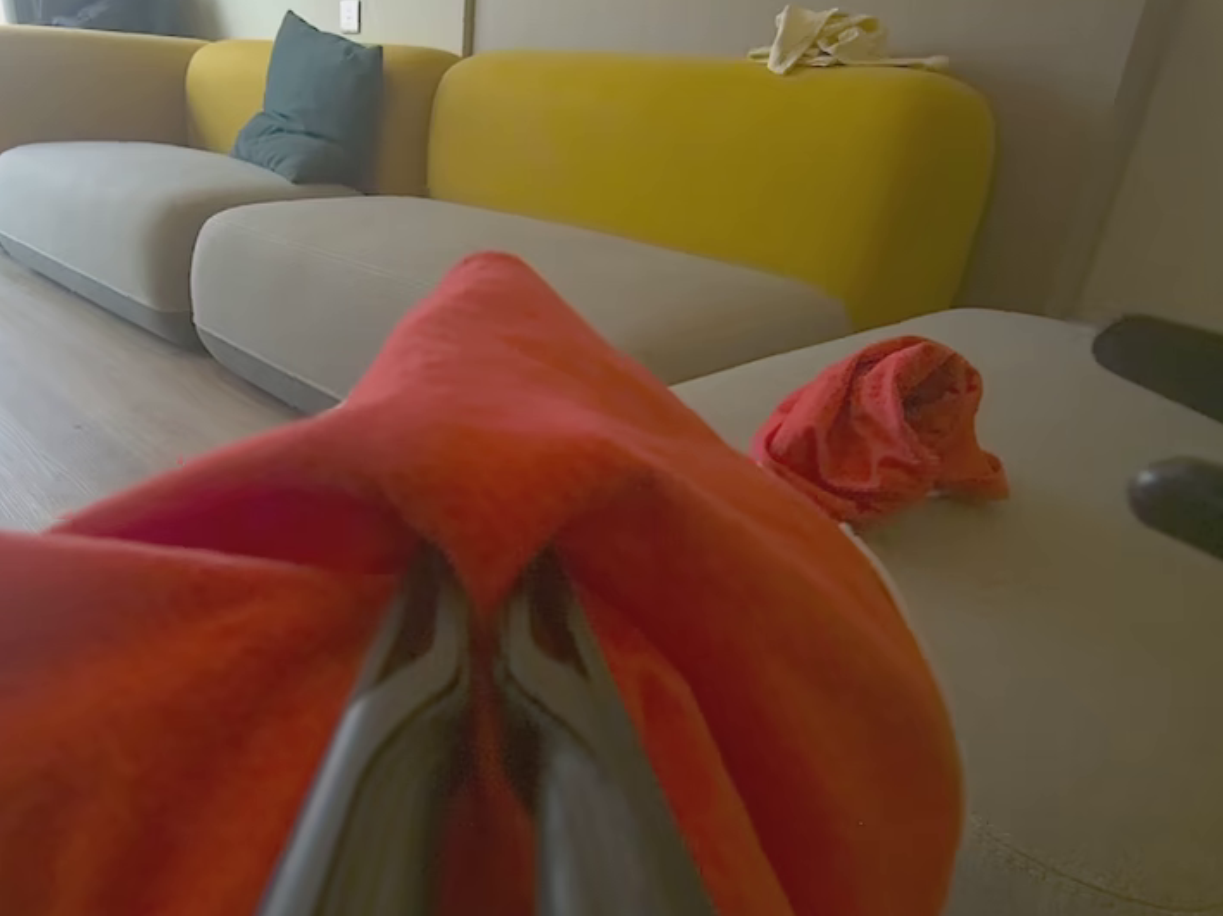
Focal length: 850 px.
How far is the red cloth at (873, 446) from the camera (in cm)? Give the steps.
Physical size ≈ 10.0 cm
Endpoints: (857, 352), (886, 514)
Size in pixels = sqrt((886 - 857)^2 + (514 - 352)^2) = 165 px
Distance from the camera = focal length * physical size / size in pixels = 850 * 10.0 / 165 = 51.5 cm
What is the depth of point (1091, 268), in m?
1.437
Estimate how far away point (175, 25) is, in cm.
300.1
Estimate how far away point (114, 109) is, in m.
2.380
